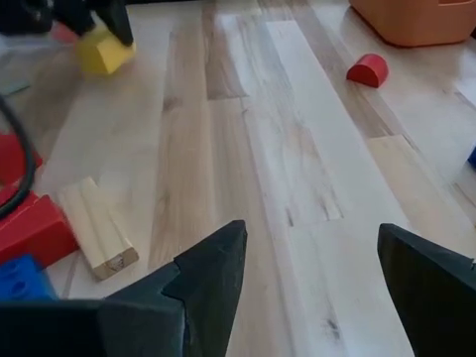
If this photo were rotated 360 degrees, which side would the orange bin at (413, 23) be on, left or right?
right
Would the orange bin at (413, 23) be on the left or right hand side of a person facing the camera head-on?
left
